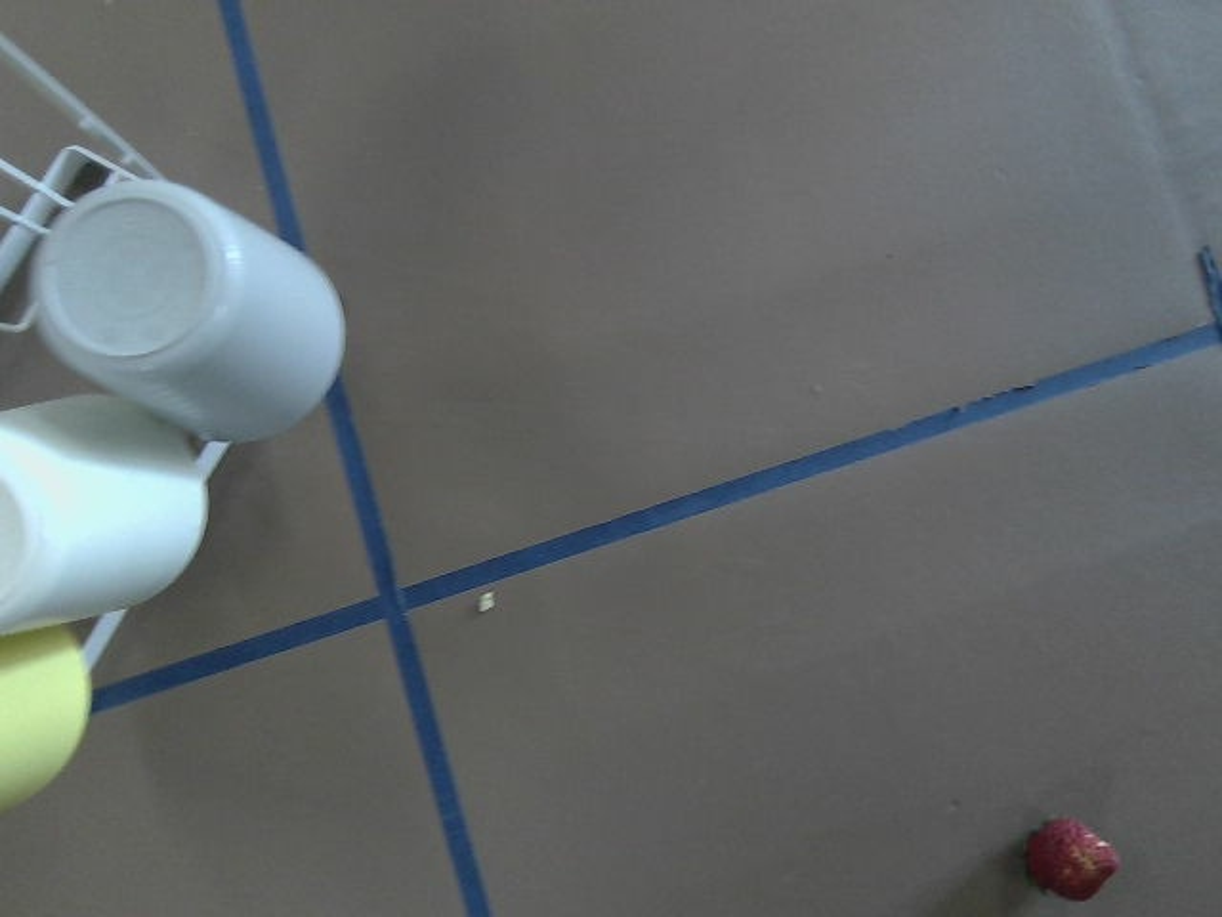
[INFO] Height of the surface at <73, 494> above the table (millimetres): 144
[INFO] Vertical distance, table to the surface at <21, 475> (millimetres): 155
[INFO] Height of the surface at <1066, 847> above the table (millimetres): 19
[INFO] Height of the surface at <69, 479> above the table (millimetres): 143
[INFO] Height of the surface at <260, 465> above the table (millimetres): 0
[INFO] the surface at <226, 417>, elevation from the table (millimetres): 101
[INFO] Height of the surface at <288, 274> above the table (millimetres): 110
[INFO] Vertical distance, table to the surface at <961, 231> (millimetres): 0
